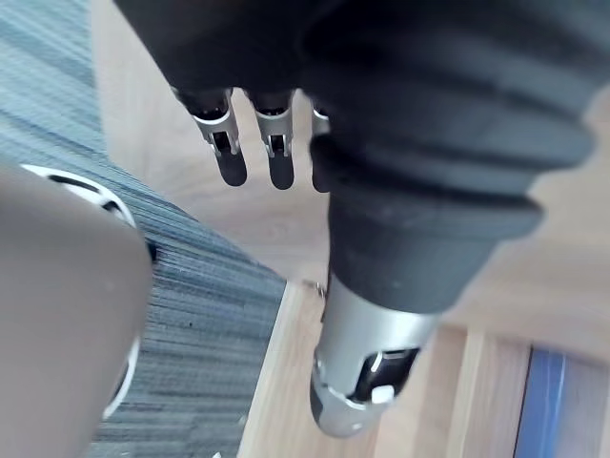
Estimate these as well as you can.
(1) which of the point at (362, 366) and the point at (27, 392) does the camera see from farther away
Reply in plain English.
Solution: Of the point at (362, 366) and the point at (27, 392), the one with the larger depth is the point at (27, 392).
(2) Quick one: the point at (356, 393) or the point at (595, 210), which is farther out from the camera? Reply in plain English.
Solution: Ranking the point at (595, 210) and the point at (356, 393) by depth, the farther comes out as the point at (595, 210).
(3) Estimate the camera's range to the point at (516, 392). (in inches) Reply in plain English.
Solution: In camera coordinates, the point at (516, 392) has a depth of 14.2 inches.
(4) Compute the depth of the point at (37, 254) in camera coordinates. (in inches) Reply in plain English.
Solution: The picture puts the point at (37, 254) at a depth of 5.7 inches.
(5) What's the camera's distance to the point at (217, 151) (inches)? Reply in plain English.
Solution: The estimated depth of the point at (217, 151) from the camera is 6.1 inches.
